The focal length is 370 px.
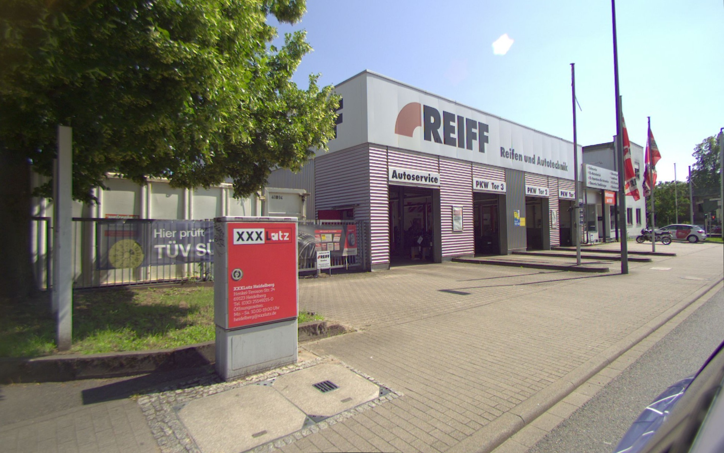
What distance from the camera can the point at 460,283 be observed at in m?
9.48

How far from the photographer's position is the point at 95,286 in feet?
27.6

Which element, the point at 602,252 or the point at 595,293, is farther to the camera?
the point at 602,252

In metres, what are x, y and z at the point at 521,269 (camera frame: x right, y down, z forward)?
(5.45, 1.51, 12.43)

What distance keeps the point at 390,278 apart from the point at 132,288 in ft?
20.5

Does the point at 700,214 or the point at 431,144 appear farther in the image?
the point at 700,214

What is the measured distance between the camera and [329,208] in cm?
1457

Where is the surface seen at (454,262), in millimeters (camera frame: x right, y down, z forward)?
(3964, 1556, 15160)

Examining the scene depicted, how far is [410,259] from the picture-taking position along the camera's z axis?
56.0 feet

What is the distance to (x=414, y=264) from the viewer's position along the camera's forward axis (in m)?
14.7

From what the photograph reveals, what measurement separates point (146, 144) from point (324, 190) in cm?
1095

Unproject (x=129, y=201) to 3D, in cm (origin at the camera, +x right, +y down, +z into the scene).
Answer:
(-528, -47, 868)

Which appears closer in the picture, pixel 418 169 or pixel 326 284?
pixel 326 284

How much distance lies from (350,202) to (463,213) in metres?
5.57

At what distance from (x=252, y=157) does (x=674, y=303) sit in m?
8.09

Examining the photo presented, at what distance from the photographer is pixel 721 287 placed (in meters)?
9.14

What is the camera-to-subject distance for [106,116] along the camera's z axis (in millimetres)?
3565

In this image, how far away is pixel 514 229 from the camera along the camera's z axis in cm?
1924

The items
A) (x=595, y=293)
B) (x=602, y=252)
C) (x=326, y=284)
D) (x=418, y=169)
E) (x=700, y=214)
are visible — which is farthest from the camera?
(x=700, y=214)

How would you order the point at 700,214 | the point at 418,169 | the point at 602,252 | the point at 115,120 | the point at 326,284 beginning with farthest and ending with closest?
the point at 700,214, the point at 602,252, the point at 418,169, the point at 326,284, the point at 115,120

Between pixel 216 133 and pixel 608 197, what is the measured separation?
30844 millimetres

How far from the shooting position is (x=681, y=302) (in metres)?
6.99

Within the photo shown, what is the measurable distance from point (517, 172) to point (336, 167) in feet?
35.0
